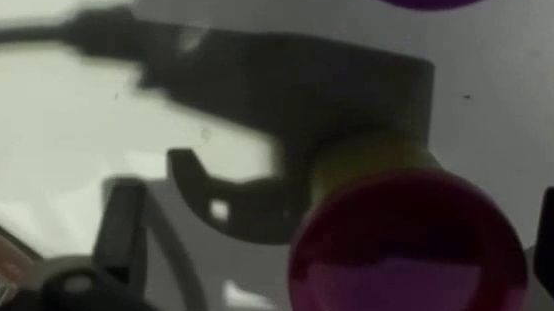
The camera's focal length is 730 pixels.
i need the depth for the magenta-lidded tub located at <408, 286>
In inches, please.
6.5 in
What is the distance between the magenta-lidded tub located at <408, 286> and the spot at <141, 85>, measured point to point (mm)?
92 mm
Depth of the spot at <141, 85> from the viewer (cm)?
20.5 cm
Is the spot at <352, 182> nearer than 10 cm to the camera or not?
No
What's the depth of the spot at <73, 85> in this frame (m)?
0.205 m
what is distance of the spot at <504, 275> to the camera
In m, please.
0.162 m
